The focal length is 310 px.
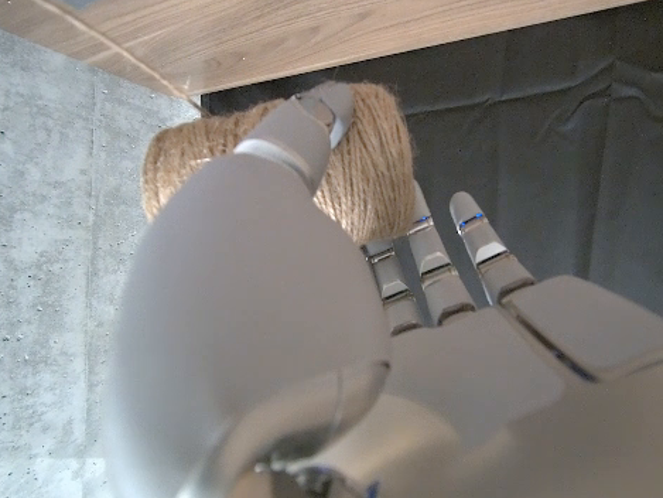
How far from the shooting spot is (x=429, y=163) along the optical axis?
42.3 cm

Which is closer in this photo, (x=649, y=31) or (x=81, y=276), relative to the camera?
(x=649, y=31)

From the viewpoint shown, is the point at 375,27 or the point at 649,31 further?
the point at 375,27

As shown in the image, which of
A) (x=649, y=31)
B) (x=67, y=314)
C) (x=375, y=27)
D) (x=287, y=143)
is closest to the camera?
(x=287, y=143)

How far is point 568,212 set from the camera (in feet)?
1.040

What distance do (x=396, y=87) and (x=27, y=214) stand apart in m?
0.692

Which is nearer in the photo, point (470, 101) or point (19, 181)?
point (470, 101)

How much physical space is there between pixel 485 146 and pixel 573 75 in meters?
0.107

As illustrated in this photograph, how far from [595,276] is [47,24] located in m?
0.834

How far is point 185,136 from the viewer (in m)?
0.134

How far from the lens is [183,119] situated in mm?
836

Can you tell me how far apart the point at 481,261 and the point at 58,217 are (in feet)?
2.646

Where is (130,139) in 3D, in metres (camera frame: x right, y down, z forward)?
(-0.439, -0.223, 0.756)

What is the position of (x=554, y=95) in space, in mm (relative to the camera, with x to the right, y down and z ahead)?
(251, -158, 330)

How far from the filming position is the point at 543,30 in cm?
34.2

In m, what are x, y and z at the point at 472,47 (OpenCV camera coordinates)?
(0.183, -0.237, 0.390)

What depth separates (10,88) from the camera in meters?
0.612

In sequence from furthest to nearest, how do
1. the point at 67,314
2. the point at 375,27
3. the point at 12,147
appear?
the point at 67,314, the point at 12,147, the point at 375,27

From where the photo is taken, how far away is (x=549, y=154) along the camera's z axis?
1.086 feet

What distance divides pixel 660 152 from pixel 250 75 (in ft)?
2.008

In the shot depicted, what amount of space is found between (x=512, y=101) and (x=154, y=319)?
0.429m

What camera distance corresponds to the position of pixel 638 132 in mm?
284

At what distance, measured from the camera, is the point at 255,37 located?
1.585 ft
